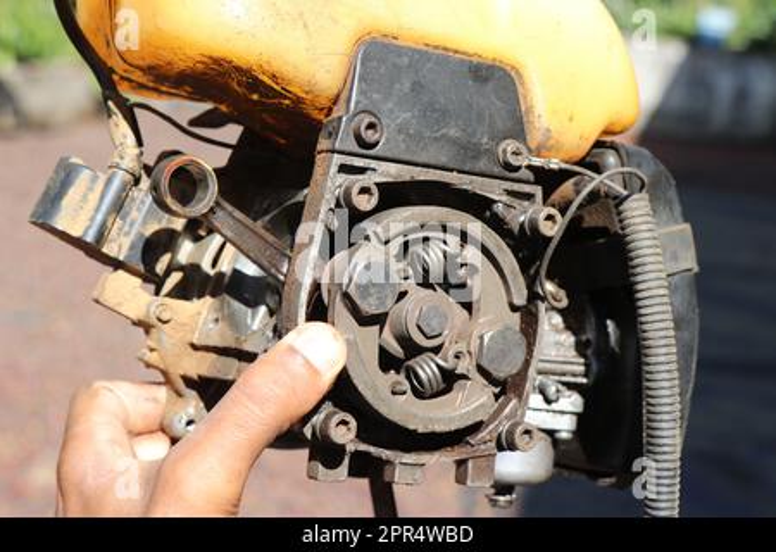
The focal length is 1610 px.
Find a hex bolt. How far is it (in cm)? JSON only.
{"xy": [371, 287], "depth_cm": 53.1}
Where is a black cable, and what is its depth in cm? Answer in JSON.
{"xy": [571, 216], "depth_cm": 58.6}
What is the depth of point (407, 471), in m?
0.552
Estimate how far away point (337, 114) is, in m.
0.548
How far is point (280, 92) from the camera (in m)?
0.549
